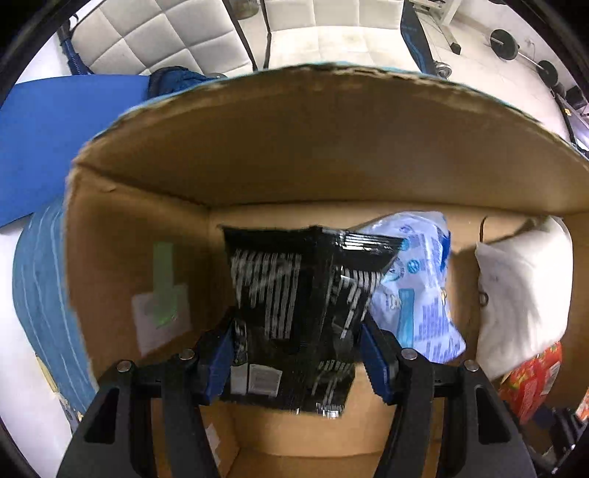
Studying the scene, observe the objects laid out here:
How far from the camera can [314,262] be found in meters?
0.09

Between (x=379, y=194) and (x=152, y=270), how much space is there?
0.13 metres

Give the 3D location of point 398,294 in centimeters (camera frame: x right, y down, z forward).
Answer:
(5.0, 2.4, 10.1)

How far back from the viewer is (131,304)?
0.08 metres

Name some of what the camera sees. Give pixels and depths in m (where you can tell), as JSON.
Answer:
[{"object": "blue mat", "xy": [55, 140]}, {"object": "brown cardboard box", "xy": [147, 228], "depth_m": 0.091}, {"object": "red packet", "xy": [534, 379]}, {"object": "pale blue printed packet", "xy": [412, 291], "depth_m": 0.098}, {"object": "white plastic bag", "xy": [523, 294]}]

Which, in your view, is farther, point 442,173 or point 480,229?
point 480,229

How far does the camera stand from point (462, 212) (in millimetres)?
126

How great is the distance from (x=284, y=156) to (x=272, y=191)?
40 mm

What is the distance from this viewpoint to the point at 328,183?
103 mm

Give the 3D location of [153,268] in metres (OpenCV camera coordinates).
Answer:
(-0.070, 0.011, 0.095)

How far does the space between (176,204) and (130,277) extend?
5.0 cm

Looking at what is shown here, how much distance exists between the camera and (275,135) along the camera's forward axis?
0.200 feet

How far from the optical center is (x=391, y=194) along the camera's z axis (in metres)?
0.12

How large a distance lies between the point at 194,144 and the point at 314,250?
5.8cm

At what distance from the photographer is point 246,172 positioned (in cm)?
8.7

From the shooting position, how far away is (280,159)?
0.08 metres

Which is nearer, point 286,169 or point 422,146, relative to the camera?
point 422,146

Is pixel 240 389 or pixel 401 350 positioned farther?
pixel 240 389
